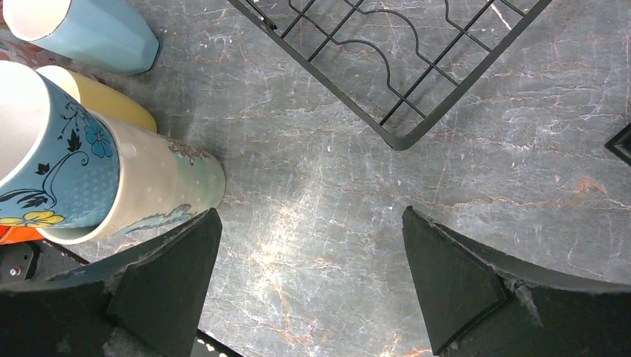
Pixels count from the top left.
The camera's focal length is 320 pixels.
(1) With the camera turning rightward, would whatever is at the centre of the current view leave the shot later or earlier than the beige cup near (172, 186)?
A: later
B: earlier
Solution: A: later
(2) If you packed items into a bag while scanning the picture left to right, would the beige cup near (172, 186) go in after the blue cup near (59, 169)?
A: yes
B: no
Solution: A: yes
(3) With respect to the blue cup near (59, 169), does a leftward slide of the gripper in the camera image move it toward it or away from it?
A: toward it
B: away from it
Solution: A: toward it
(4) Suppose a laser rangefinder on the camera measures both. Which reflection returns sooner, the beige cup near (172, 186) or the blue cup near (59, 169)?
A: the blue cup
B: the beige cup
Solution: A: the blue cup
